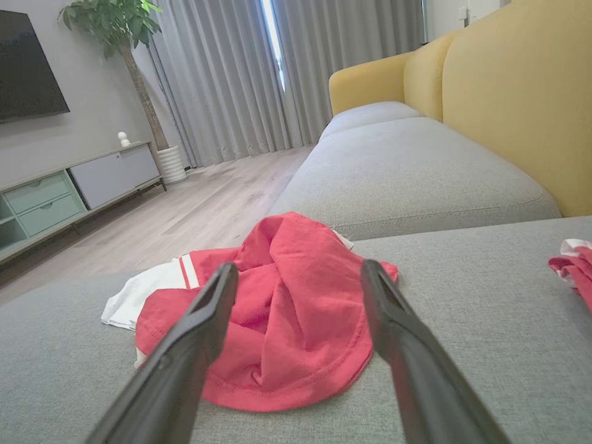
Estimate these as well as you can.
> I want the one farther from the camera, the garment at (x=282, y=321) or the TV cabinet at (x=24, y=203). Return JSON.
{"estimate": "TV cabinet"}
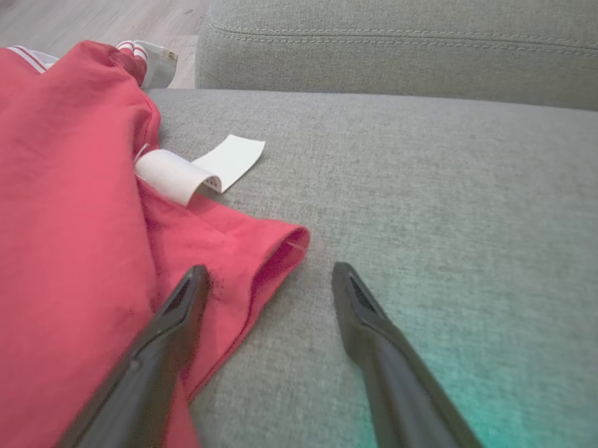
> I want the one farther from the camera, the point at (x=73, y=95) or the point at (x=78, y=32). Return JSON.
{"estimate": "point at (x=78, y=32)"}
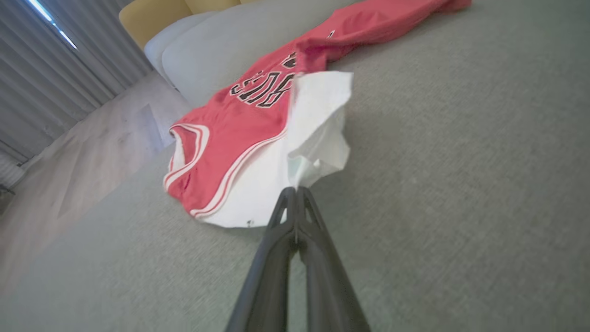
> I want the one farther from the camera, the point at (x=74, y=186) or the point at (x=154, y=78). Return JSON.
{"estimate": "point at (x=154, y=78)"}
